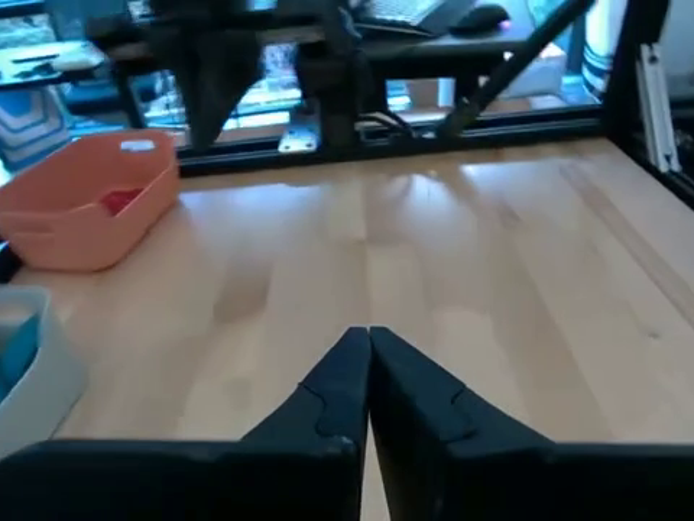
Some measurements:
Query: Is point (658, 466) further away from the camera than point (313, 340)? Yes or no?
Result: No
Query: Distance of point (489, 227) from the lens?
Result: In camera coordinates, point (489, 227) has a depth of 47.5 cm.
Query: Depth check: which is nearer the camera, point (151, 22) or point (521, 164)?
Result: Depth-wise, of point (151, 22) and point (521, 164), the nearer is point (151, 22).
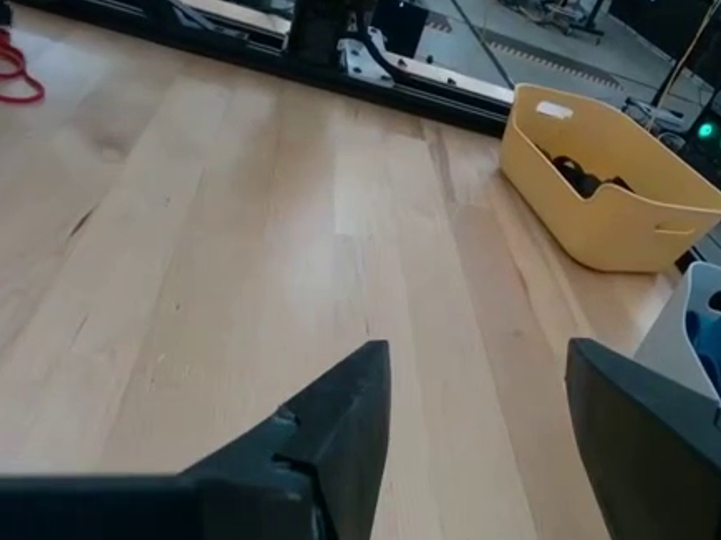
Query: Is point (509, 22) further away from the camera than point (261, 365)? Yes or no?
Result: Yes
Query: Distance of point (474, 424) from the lens?
Result: In camera coordinates, point (474, 424) has a depth of 27.8 cm.
Query: Depth check: which is nearer the camera, point (368, 10) or point (234, 333)?
Result: Depth-wise, of point (368, 10) and point (234, 333), the nearer is point (234, 333).
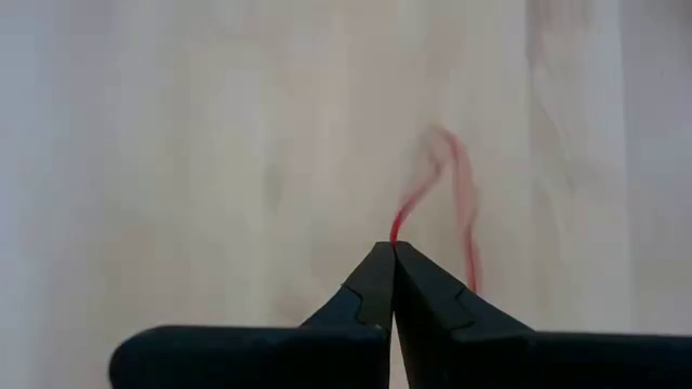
Query: Distance of point (27, 94) from the lens?
Result: In camera coordinates, point (27, 94) has a depth of 19.8 cm.
